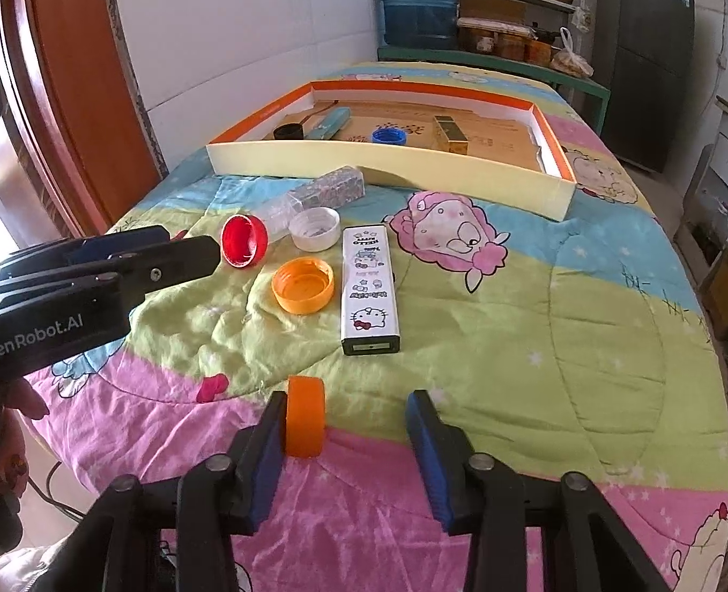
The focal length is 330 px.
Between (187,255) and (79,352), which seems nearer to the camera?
(79,352)

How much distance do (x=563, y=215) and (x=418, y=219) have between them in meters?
0.108

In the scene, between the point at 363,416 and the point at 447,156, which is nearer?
the point at 363,416

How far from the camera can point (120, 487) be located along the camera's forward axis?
5.6 centimetres

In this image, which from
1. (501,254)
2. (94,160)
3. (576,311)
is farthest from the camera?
(94,160)

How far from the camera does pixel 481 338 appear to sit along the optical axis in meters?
0.144

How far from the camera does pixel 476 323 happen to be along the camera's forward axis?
14.9 centimetres

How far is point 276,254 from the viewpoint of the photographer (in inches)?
7.53

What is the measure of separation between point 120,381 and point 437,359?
16.1cm

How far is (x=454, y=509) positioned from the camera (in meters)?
0.062

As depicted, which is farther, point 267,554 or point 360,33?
point 360,33

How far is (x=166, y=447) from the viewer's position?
0.367ft

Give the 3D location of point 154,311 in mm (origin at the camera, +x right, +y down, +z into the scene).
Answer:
(-122, 7, 164)

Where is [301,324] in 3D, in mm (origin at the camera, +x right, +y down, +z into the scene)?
(-30, 13, 154)

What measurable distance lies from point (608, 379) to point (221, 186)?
30.7 centimetres

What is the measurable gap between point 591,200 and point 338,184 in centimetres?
21.4

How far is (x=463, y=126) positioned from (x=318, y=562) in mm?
377

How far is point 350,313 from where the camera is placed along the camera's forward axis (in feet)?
0.475

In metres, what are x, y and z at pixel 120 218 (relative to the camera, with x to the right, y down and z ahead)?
(-0.245, -0.083, 0.260)

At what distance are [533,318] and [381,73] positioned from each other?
2.061 feet

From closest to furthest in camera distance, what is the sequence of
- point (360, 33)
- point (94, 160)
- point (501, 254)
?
point (501, 254), point (94, 160), point (360, 33)

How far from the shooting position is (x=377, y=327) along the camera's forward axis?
0.139m

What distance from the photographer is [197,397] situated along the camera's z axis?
0.131m
